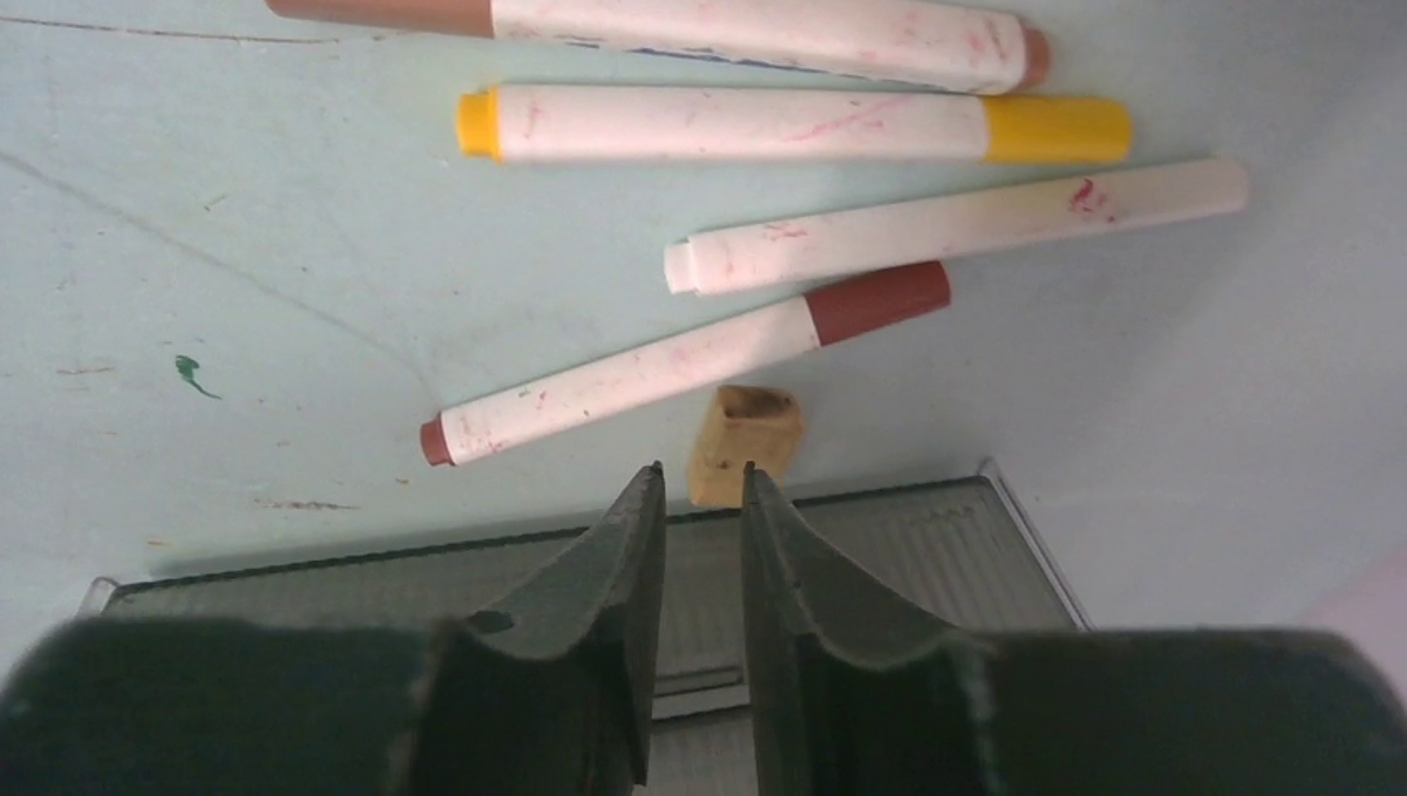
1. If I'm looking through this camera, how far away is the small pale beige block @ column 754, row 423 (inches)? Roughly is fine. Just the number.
6
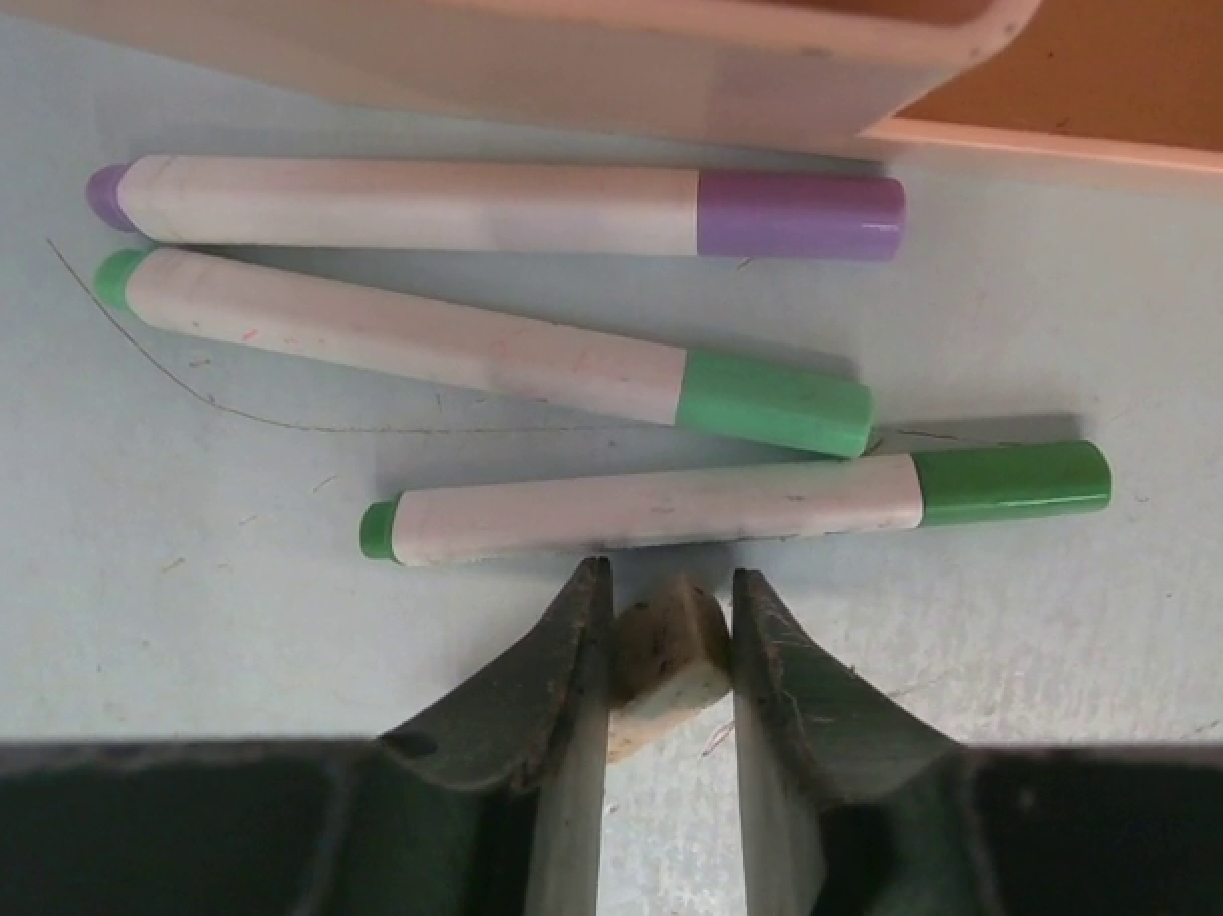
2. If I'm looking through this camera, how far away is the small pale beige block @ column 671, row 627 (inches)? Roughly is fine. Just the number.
5
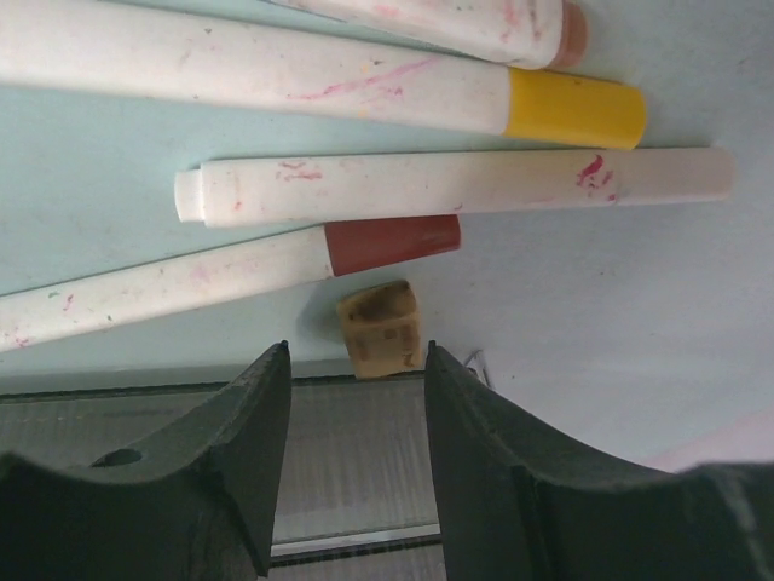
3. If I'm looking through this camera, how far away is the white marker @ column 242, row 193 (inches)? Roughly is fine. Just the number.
4
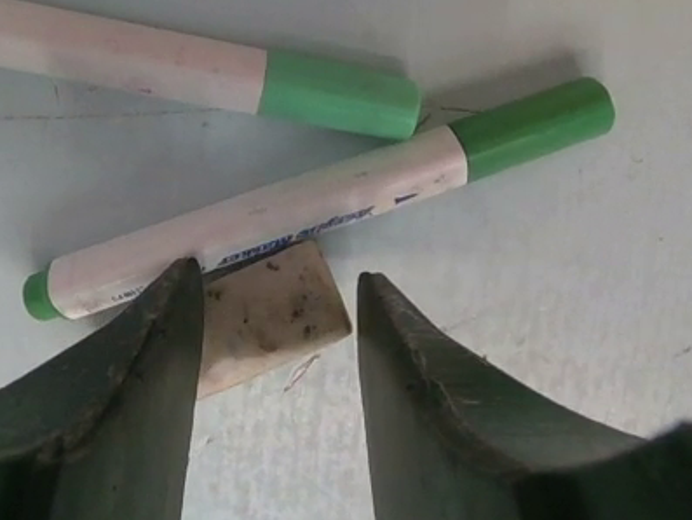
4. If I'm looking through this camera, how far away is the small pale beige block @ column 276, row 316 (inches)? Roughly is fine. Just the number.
6
